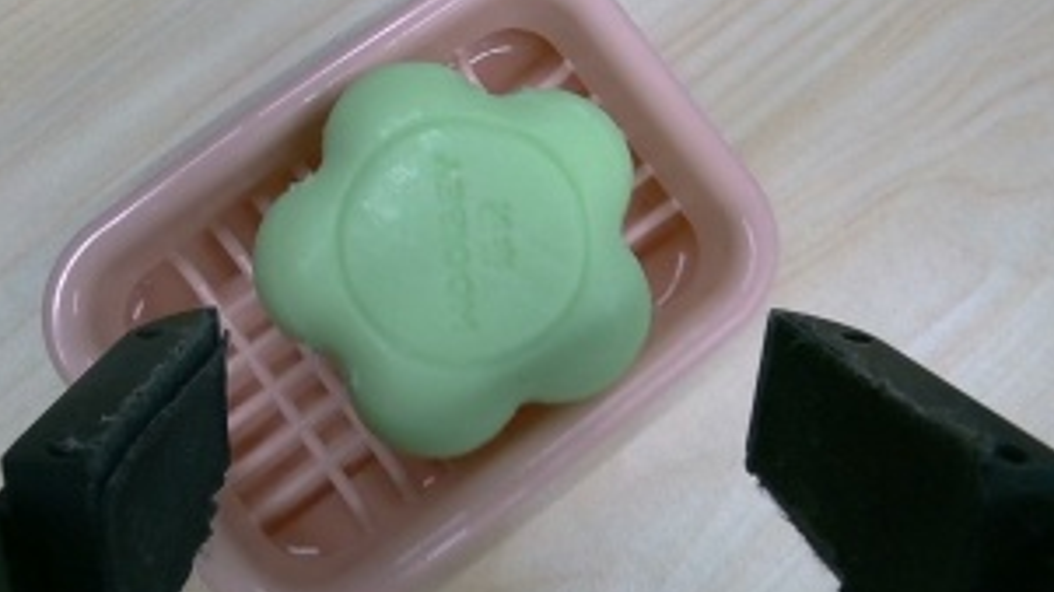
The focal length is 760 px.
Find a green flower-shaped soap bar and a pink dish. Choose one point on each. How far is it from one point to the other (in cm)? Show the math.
Green flower-shaped soap bar: at (446, 267), depth: about 11.6 cm
Pink dish: at (355, 520), depth: about 14.3 cm
Gap in the image plane: about 4.9 cm
Depth gap = 14.3 - 11.6 = 2.7 cm
Distance = sqrt(gap in the image plane^2 + depth gap^2) = sqrt(4.9^2 + 2.7^2) = 5.6 cm
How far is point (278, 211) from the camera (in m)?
0.121
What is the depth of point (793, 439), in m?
0.087
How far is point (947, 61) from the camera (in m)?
0.177
